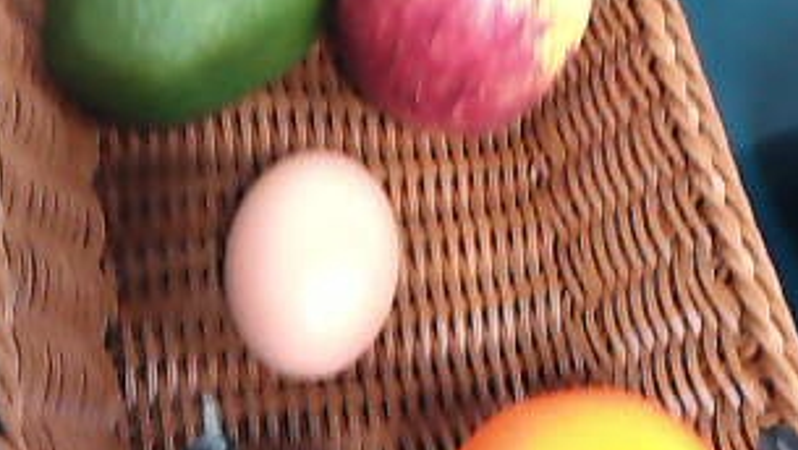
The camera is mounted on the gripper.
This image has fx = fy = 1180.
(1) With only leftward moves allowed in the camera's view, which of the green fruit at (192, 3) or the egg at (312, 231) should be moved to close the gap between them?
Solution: The egg.
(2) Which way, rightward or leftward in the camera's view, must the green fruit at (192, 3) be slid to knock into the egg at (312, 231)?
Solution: Rightward.
